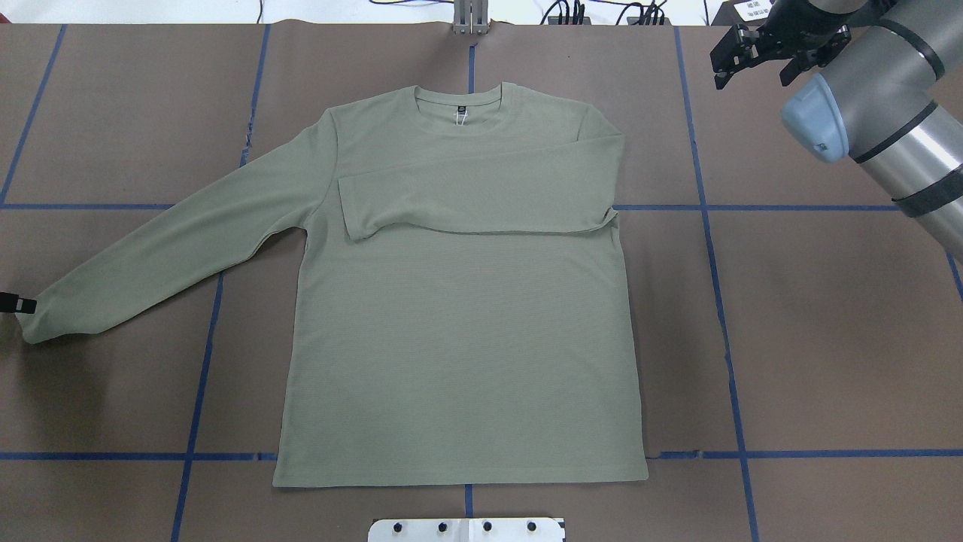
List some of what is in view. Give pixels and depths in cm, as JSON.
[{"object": "green long-sleeve shirt", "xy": [457, 302], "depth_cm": 83.5}, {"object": "aluminium frame post", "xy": [470, 16], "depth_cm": 99.4}, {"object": "white pedestal base", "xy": [381, 530], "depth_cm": 71.0}]
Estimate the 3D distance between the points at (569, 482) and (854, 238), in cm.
63.4
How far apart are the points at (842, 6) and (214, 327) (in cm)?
90.8
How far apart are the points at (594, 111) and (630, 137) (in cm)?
7.9
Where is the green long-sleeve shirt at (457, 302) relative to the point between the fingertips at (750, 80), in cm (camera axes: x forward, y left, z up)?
11.5, 40.7, -31.0
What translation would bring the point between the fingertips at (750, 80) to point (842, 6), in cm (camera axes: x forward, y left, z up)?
-18.4, 0.0, 0.9
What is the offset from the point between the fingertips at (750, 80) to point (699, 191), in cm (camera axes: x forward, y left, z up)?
19.0, -0.8, -12.3
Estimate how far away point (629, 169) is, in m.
0.93
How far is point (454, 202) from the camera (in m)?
0.90
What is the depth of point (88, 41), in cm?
102.3
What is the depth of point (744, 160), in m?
0.94
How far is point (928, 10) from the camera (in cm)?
43.9
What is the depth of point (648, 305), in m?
0.84
